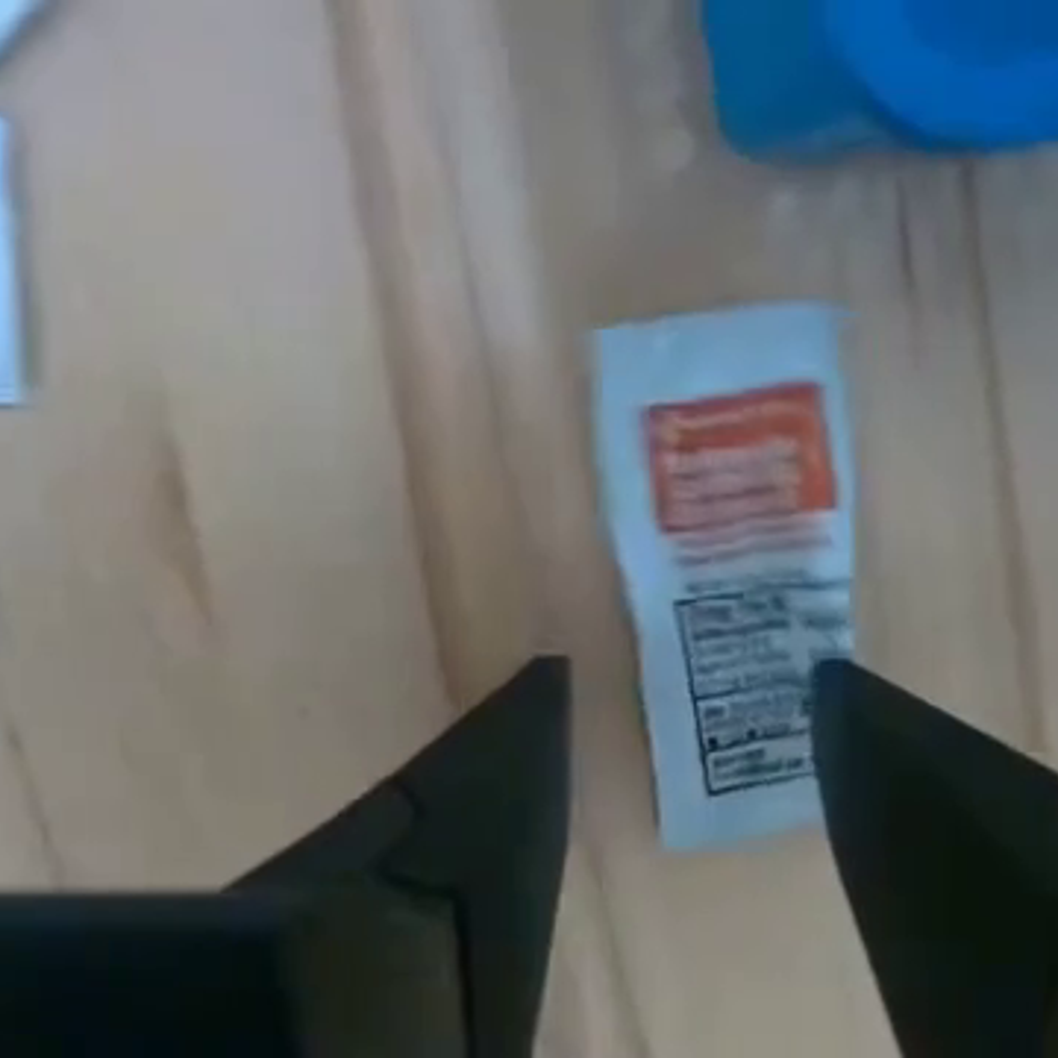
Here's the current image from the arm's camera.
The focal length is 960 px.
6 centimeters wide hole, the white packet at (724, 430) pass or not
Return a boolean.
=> True
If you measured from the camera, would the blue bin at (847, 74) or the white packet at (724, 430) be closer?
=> The blue bin.
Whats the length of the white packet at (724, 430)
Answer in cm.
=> About 6 centimeters.
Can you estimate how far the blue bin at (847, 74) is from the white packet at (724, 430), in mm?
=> About 55 millimeters.
